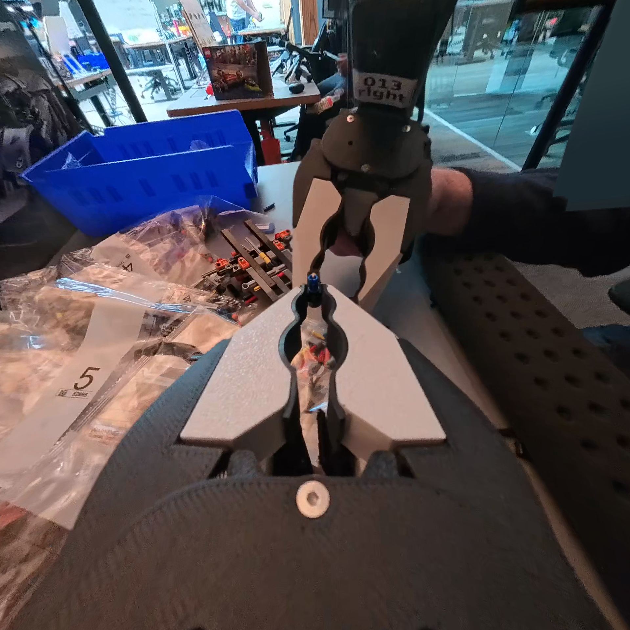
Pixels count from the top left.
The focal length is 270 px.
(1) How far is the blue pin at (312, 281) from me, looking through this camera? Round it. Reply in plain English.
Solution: The camera is separated from the blue pin at (312, 281) by 14 cm.
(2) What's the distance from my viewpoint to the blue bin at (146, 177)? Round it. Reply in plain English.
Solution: Seen from the camera, the blue bin at (146, 177) lies at a depth of 37 cm.
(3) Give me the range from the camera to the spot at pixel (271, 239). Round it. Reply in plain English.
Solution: The distance between the lens and the spot at pixel (271, 239) is 39 cm.
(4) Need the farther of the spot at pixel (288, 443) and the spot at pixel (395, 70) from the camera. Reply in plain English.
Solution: Comparing the spot at pixel (395, 70) and the spot at pixel (288, 443), the more distant object is the spot at pixel (288, 443).
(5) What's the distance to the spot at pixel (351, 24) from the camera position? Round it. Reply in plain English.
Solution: Measured from the camera, the spot at pixel (351, 24) is 13 cm away.
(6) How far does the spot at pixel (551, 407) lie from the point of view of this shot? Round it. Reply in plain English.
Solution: The estimated depth of the spot at pixel (551, 407) from the camera is 18 cm.
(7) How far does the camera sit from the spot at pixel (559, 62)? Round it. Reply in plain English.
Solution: The z-distance from the camera to the spot at pixel (559, 62) is 299 cm.
